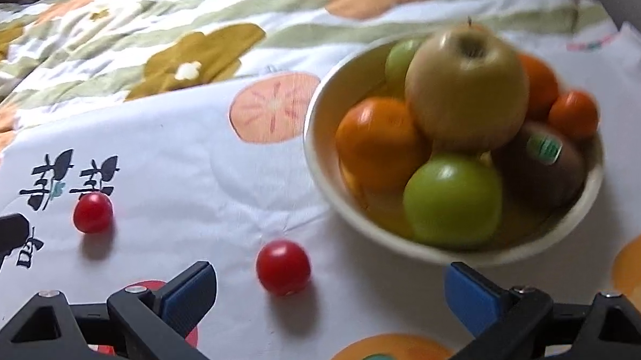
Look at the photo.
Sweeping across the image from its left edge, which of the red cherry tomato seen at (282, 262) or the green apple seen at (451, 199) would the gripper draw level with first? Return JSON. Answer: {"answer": "the red cherry tomato"}
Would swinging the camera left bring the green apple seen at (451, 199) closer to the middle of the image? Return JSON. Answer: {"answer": "no"}
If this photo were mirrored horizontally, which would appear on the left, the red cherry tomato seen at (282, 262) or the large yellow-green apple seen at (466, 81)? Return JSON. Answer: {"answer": "the large yellow-green apple"}
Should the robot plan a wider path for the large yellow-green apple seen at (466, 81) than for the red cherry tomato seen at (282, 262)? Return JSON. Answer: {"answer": "yes"}
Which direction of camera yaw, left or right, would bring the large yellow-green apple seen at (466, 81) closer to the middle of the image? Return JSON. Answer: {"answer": "right"}
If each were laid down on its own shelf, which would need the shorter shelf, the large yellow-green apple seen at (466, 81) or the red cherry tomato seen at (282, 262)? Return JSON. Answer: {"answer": "the red cherry tomato"}
